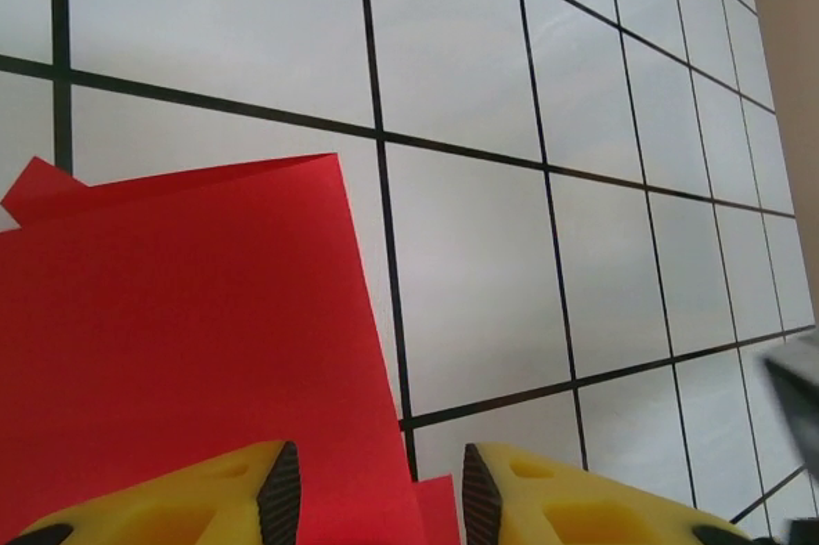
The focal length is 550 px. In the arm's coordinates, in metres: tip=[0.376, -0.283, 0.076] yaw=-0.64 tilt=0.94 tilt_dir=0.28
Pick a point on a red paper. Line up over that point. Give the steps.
Red paper: at (97, 371)
Spot straight below the gripper: (225, 443)
Offset right in the picture ≈ -0.033 m
Offset up in the picture ≈ 0.017 m
Picture right, in the arm's axes = (cos(yaw), sin(yaw)) = (cos(-0.64), sin(-0.64)) = (0.802, -0.597)
Picture up, in the arm's axes = (-sin(yaw), cos(yaw)) = (0.597, 0.802)
Move = offset right × picture right + offset up × picture up = -0.033 × (0.802, -0.597) + 0.017 × (0.597, 0.802) = (-0.016, 0.033) m
Goal = tip + move = (0.376, -0.283) + (-0.016, 0.033) = (0.360, -0.250) m
Distance to move = √((-0.016)² + 0.033²) = 0.037 m
Lined up to begin with (within 0.02 m)? 0.037 ≥ 0.02, so no
